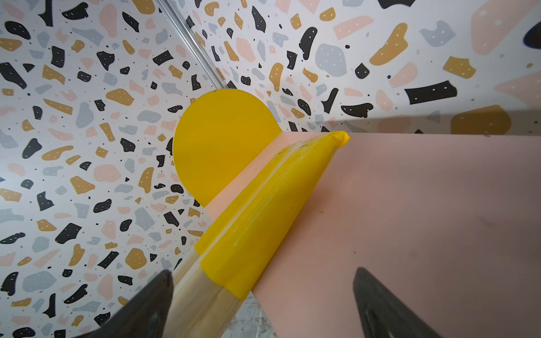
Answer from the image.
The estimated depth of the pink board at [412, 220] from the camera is 13.5cm.
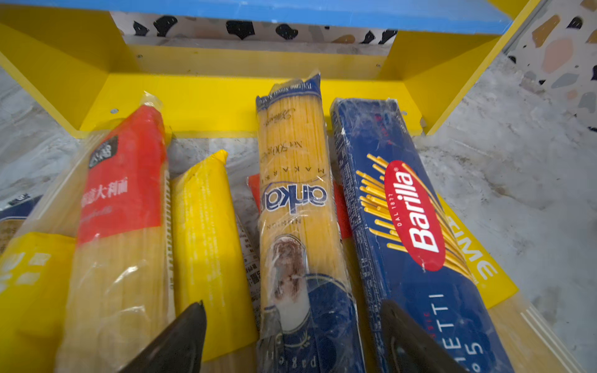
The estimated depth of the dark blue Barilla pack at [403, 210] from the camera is 15.8cm.
